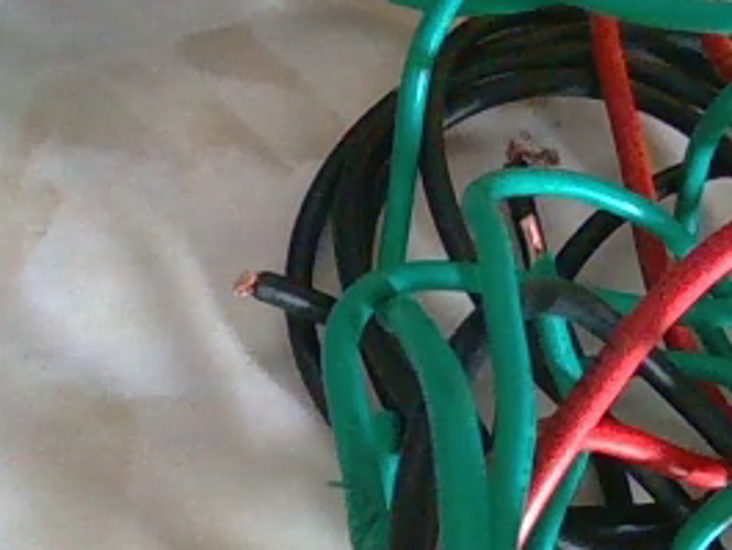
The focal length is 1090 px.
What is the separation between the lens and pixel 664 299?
95 millimetres

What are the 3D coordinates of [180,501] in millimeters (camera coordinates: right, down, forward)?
(-20, 24, 117)

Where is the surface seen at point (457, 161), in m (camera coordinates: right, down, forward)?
(0.011, -0.014, 0.134)

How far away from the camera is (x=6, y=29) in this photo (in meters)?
0.130

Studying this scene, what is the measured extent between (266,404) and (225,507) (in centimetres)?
1.2

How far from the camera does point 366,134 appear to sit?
0.418ft

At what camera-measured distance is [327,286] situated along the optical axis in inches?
4.95

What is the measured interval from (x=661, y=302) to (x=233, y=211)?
0.054 metres

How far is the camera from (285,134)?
13.2 centimetres

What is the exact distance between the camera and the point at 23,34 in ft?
0.428

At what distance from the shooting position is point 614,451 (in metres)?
0.105

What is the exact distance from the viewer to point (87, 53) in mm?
131

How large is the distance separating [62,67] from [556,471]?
0.076 metres
